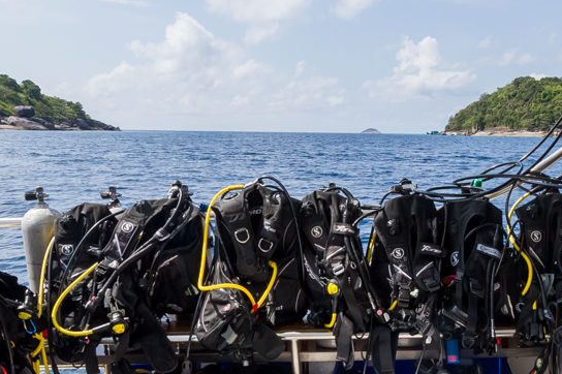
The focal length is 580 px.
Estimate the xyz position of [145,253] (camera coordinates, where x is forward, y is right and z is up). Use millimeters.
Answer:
(2497, -558, -286)

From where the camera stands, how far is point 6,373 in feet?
7.00

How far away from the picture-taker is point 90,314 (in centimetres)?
244

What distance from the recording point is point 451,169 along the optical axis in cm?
1989

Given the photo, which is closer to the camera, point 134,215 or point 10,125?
point 134,215

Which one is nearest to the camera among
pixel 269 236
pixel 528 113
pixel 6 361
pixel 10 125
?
pixel 6 361

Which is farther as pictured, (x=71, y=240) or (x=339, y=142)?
(x=339, y=142)

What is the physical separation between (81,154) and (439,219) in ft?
94.6

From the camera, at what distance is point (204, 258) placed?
2471mm

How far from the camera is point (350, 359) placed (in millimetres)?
2504

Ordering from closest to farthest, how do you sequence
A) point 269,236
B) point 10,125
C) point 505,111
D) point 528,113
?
point 269,236 < point 528,113 < point 505,111 < point 10,125

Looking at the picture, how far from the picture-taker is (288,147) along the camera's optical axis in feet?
142

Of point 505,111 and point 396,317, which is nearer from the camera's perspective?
point 396,317

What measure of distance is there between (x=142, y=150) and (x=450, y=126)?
86.0 ft

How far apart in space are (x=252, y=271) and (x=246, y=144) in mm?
46206

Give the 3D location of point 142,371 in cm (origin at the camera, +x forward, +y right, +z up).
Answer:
(279, -65, -88)

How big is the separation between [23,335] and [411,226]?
160cm

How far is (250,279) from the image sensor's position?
2.58m

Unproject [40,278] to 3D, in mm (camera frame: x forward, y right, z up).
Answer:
(2932, -1150, -452)

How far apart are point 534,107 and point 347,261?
2402cm

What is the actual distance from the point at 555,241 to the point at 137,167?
21280mm

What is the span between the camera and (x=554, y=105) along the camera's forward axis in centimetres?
2068

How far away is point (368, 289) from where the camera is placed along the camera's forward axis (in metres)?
2.45
